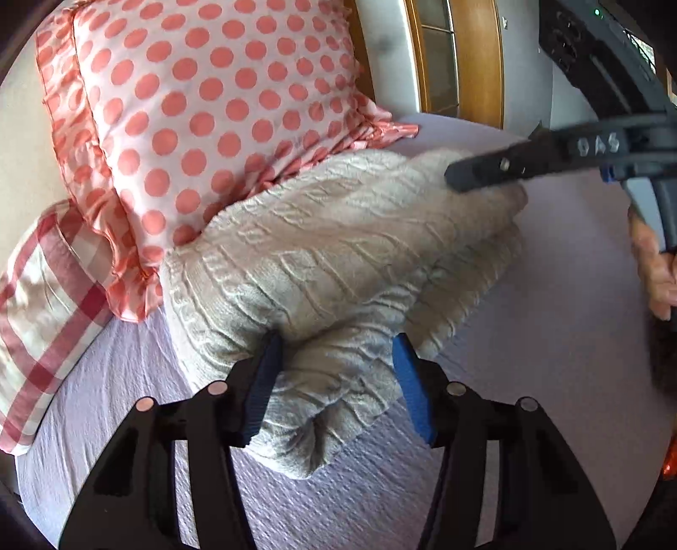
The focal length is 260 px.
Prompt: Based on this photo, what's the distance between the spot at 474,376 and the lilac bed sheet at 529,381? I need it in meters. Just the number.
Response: 0.035

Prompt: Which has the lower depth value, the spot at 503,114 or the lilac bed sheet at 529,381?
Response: lilac bed sheet at 529,381

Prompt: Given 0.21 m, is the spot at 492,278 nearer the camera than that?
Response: yes

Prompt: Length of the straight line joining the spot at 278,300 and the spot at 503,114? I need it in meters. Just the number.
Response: 1.772

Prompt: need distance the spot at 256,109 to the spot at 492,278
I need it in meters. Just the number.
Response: 0.284

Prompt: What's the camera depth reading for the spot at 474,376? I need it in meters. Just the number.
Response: 0.127

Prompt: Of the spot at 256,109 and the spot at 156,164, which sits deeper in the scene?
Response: spot at 256,109

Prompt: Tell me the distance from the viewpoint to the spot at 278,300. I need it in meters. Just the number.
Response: 0.112

